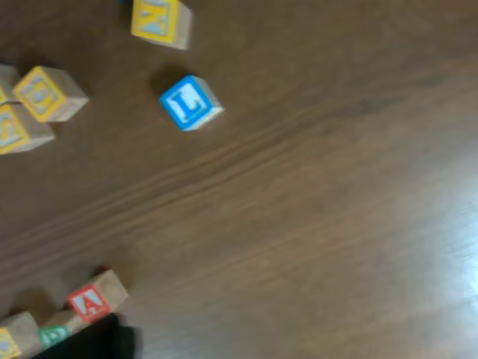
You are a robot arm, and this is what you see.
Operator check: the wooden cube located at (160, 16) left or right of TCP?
left

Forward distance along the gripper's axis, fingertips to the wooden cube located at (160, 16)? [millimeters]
218

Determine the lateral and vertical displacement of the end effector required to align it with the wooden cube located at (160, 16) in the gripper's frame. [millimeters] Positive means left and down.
97, -84

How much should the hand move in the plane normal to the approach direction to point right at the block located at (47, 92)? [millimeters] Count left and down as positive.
189, -33

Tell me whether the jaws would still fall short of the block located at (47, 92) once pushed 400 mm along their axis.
no

